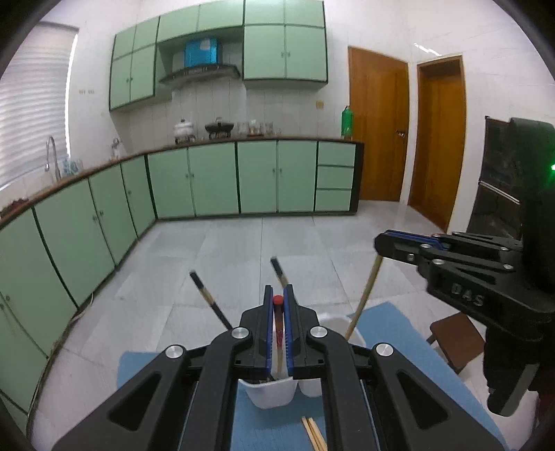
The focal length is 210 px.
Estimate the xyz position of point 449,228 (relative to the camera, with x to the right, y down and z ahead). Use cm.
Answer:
(182.9, -7.9, 171.3)

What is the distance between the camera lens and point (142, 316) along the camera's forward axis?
93.9cm

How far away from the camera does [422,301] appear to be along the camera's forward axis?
101.8 cm

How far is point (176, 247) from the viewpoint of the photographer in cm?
159.0

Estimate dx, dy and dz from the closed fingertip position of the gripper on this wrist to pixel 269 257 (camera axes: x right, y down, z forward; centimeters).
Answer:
(-5.3, 11.4, 134.8)

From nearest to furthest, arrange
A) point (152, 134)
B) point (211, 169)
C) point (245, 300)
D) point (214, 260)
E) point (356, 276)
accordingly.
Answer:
point (245, 300) → point (356, 276) → point (214, 260) → point (211, 169) → point (152, 134)

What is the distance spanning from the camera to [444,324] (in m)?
0.599

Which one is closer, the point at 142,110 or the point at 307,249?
the point at 307,249

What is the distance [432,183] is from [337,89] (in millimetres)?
1602

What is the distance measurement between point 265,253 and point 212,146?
1056 mm

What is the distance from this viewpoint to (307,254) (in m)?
1.503

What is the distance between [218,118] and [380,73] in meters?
1.986

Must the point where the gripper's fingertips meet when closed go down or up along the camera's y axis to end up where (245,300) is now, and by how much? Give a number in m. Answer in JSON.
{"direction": "down", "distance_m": 0.318}

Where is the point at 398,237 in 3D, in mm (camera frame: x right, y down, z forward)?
(89, 1, 139)

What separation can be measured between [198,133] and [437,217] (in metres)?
2.941

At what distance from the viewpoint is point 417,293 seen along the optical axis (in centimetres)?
107.7

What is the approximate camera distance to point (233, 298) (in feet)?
3.686

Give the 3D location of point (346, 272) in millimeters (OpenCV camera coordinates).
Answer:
(446, 238, 1308)

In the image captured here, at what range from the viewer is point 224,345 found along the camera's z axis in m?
0.068

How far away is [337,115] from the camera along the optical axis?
80.62 inches

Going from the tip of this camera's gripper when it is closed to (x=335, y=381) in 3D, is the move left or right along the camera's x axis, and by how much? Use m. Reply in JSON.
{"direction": "right", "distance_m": 0.017}

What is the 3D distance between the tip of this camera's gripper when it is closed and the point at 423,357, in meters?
0.366

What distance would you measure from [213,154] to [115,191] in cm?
91.4

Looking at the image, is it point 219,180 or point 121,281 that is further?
point 219,180

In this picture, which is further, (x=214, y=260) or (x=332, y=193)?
(x=332, y=193)

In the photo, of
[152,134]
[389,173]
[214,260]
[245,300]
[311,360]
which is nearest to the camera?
[311,360]

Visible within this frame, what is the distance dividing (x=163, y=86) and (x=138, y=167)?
0.937 metres
